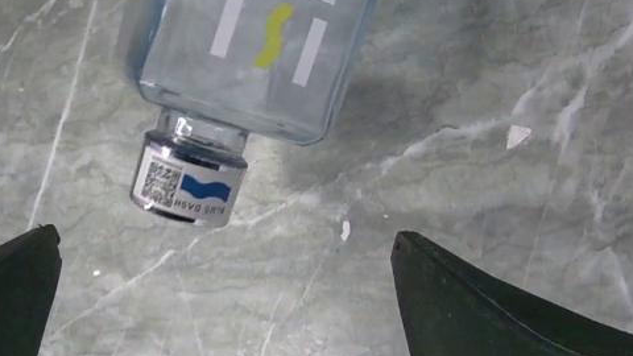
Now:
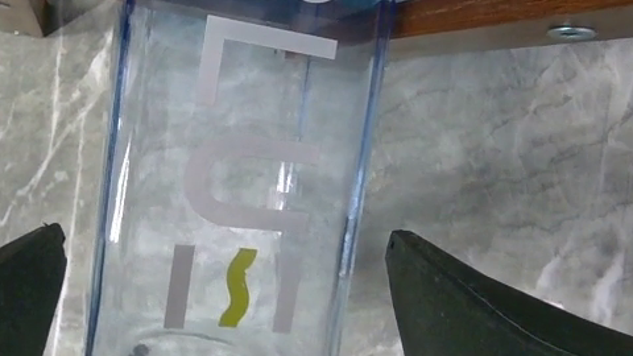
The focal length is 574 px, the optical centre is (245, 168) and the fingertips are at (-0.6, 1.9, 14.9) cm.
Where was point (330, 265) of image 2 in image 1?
[348, 36]
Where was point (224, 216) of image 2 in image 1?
out of view
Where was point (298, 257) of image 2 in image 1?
[325, 23]
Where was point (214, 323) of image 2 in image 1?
[248, 62]
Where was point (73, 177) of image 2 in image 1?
[88, 4]
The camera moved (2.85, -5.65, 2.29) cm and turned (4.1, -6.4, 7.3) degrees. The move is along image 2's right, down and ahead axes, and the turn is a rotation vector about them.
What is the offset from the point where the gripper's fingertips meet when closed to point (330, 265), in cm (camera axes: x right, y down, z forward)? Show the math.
In image 1: (348, 36)
Lens distortion: small
Without the rotation = (348, 36) rotated by (-4.1, 6.4, -7.3) degrees = (398, 60)
Parallax in y = 60 - 265 = -205 px
Pixels from centre = 60 - 168 = -108 px
Depth = (focal length · move down - pixels from centre · move ahead) / parallax = (574 · (-5.65) - (-108) · 2.29) / (-205) = (-3243.1 - (-247.32)) / (-205) = -2995.78 / (-205) = 14.6 cm
Right of the camera = (x - centre x) · depth / focal length = (330 - 245) · 14.6 / 574 = 2.2 cm
Down from the camera = (y - centre y) · depth / focal length = (265 - 168) · 14.6 / 574 = 2.5 cm
From the fingertips = (right, down, depth) - fingertips = (2.2, 2.5, 14.6) - (-0.6, 1.9, 14.9) = (2.8, 0.6, -0.3) cm
Between the fingers? maybe
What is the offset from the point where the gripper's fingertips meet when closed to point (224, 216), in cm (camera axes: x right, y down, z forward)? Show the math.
In image 1: out of view, so can't triangulate
Depth ≈ 12.9 cm
Right of the camera = (x - centre x) · depth / focal length = (224 - 245) · 12.9 / 574 = -0.5 cm
Down from the camera = (y - centre y) · depth / focal length = (216 - 168) · 12.9 / 574 = 1.1 cm
From the fingertips = (right, down, depth) - fingertips = (-0.5, 1.1, 12.9) - (-0.6, 1.9, 14.9) = (0.1, -0.8, -2.0) cm
Between the fingers? no
